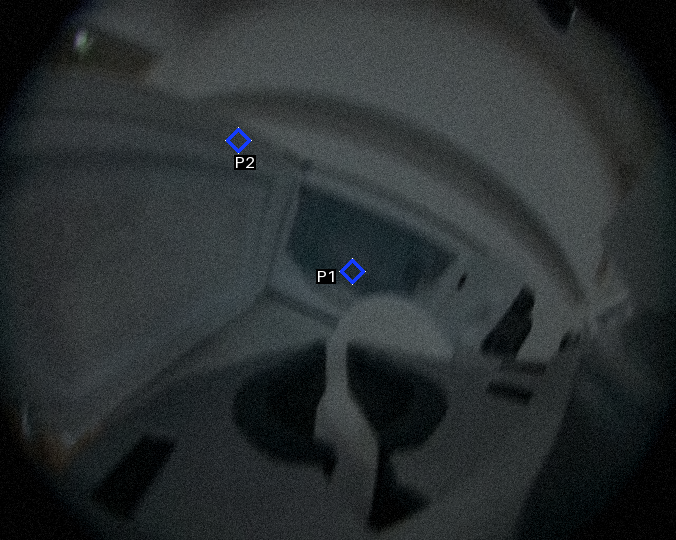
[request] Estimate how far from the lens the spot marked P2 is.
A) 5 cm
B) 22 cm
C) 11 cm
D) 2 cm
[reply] C) 11 cm
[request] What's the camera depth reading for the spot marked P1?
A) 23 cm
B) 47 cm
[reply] B) 47 cm
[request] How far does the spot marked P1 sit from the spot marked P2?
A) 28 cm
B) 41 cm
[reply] B) 41 cm
